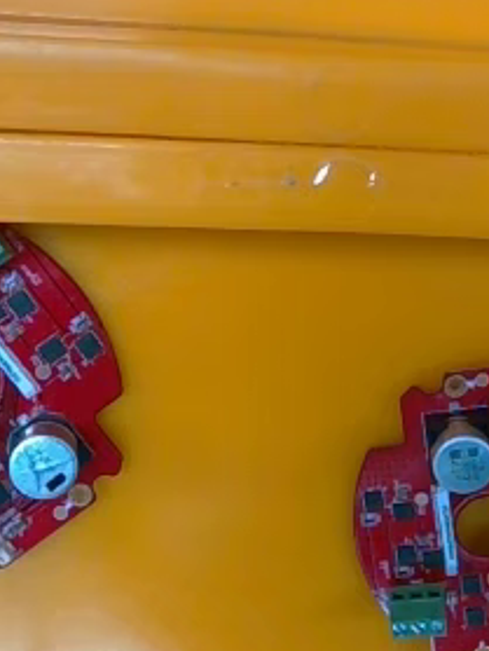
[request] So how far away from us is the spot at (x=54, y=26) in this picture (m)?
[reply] 0.215 m.
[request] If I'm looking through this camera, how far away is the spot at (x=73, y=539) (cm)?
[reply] 25.0 cm.
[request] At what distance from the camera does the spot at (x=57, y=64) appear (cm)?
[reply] 15.8 cm.
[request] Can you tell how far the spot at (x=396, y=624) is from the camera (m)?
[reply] 0.243 m.
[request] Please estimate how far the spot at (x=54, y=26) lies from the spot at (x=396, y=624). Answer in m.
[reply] 0.172 m.
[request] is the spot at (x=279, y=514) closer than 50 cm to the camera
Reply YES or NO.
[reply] YES.
